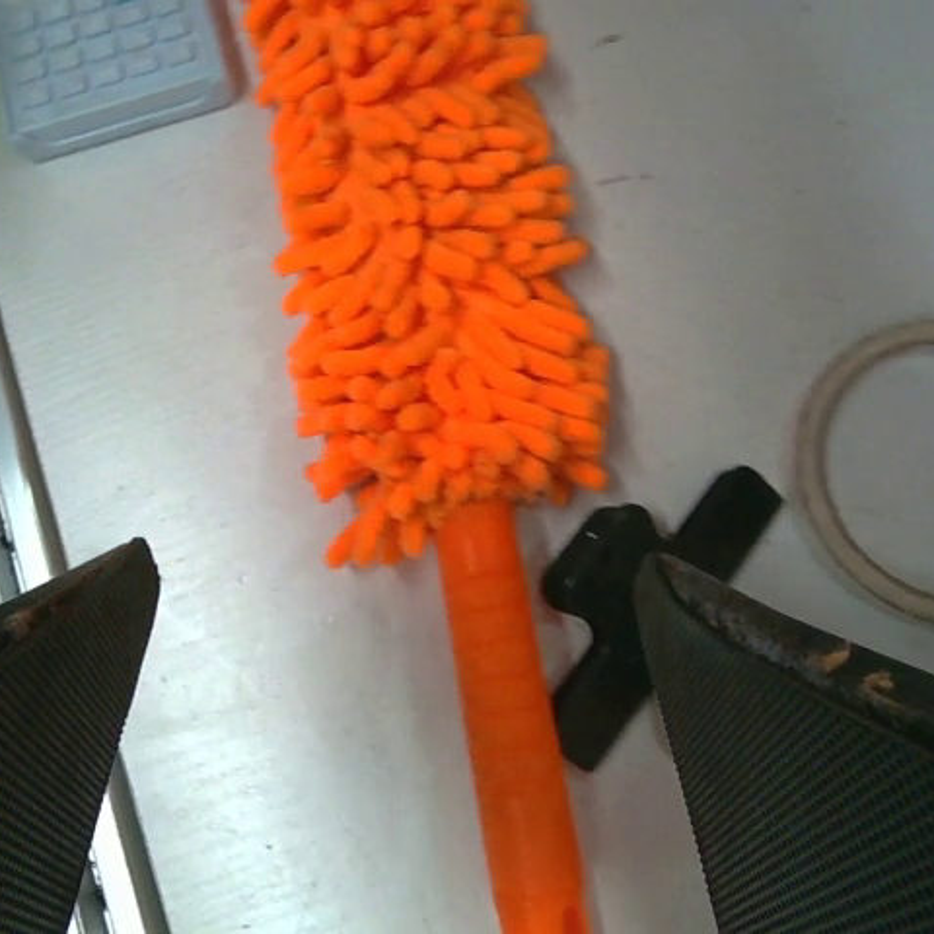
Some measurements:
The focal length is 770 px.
[request] Does the calculator near (98, 72) lie closer than 120 millimetres to the tips of the claw?
[reply] No.
